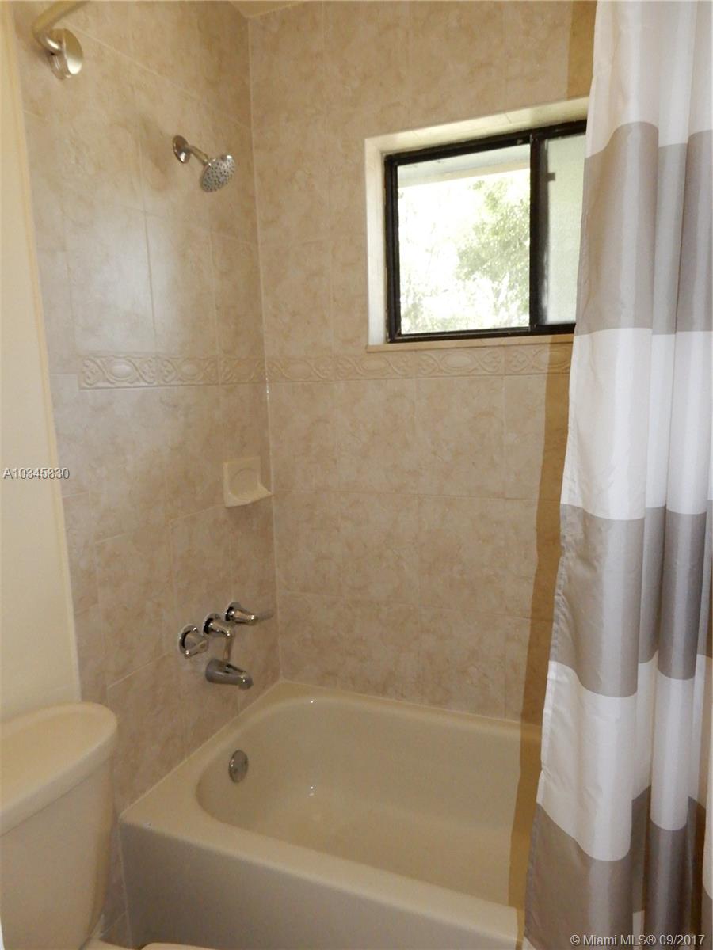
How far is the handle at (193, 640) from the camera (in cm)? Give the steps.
Opposite edges: (190, 625), (190, 658)
True span ≈ 8.9 cm
Apparent span = 658 - 625 = 33 px
Focal length ≈ 660 px
Depth = focal length · true span / apparent span = 660 · 8.9 / 33 = 178.0 cm
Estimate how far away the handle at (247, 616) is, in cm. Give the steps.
Opposite edges: (226, 607), (269, 618)
True span ≈ 13.3 cm
Apparent span = √((269 - 226)² + (618 - 607)²) = 44 px
Depth = focal length · true span / apparent span = 660 · 13.3 / 44 = 199.5 cm
